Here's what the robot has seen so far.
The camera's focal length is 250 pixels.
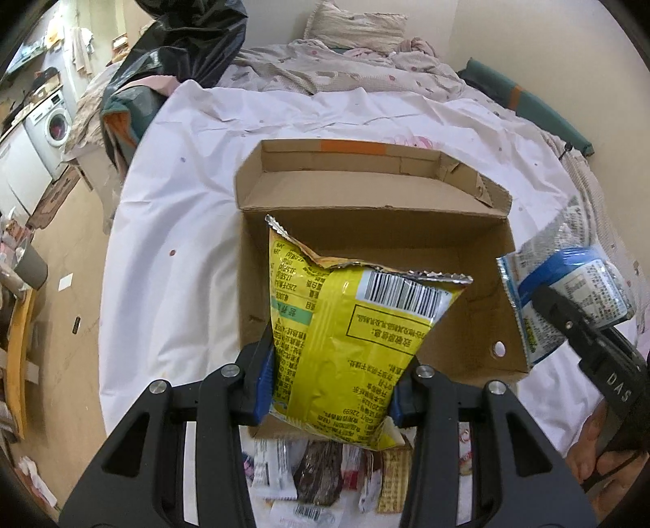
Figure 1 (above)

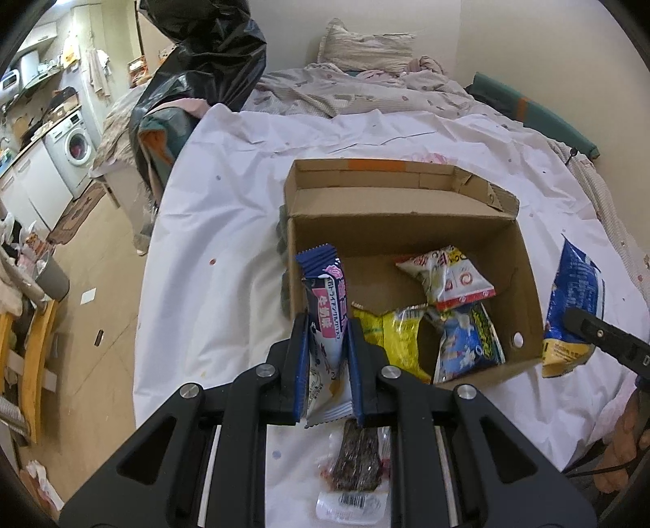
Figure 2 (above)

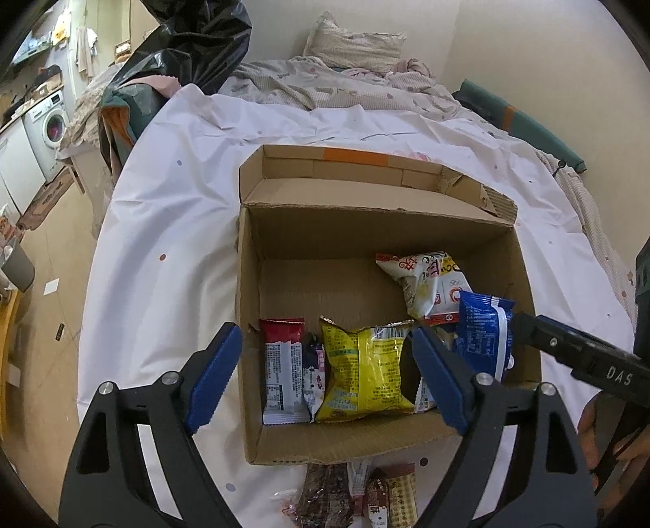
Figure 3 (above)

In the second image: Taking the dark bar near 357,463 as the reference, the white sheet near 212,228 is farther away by 7.4 inches.
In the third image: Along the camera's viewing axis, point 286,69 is 36.8 inches out.
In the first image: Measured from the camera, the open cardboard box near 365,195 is 9.1 inches away.
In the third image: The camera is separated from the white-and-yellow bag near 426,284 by 8.7 inches.
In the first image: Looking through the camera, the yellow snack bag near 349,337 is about 3.2 inches away.
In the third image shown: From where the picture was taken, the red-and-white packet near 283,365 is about 8.5 inches away.
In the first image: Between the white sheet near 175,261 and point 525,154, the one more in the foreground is the white sheet near 175,261.
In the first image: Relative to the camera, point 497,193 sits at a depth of 9.8 inches.
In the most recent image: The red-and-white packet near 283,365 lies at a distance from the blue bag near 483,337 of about 7.4 inches.
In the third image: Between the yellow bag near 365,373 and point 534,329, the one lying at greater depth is the yellow bag near 365,373.
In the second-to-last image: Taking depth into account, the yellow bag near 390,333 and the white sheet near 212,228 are 12.4 inches apart.
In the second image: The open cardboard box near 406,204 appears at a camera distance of 10.7 inches.
